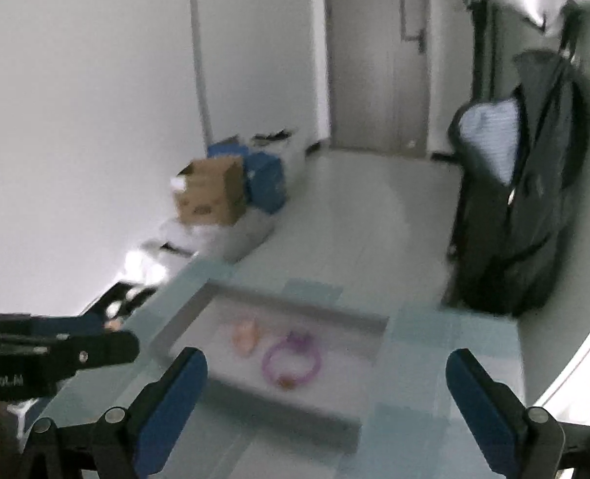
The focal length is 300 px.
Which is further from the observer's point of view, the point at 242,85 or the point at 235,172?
the point at 242,85

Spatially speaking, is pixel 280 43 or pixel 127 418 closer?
pixel 127 418

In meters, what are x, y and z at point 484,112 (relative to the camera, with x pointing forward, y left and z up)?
(0.340, -0.263, 0.190)

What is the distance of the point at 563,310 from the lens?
303mm

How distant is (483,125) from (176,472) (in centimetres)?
53.4

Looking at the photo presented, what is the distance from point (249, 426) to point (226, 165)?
3.555 ft

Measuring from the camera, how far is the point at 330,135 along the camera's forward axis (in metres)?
2.501

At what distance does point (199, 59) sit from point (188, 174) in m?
0.564

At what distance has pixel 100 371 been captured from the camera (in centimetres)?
26.2

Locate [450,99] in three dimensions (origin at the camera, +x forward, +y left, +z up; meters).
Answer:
(1.875, -1.128, 1.088)

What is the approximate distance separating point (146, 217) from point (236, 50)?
99.1 cm

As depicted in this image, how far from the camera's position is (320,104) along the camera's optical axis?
2346mm

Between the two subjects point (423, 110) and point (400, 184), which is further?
point (423, 110)

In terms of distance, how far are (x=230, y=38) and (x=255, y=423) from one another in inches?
65.06

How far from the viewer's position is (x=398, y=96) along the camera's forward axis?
2.073 meters

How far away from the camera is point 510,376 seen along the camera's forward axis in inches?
8.15

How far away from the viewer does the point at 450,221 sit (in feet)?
4.324

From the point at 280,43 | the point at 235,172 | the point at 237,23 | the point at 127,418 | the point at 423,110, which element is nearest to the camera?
the point at 127,418

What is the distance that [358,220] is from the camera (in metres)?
1.388

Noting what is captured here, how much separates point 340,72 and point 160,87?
64.93 inches

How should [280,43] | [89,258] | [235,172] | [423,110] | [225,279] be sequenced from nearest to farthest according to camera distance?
[225,279] < [89,258] < [235,172] < [280,43] < [423,110]

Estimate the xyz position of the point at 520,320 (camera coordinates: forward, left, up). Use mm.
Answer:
(463, -448, -157)

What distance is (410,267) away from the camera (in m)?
1.046
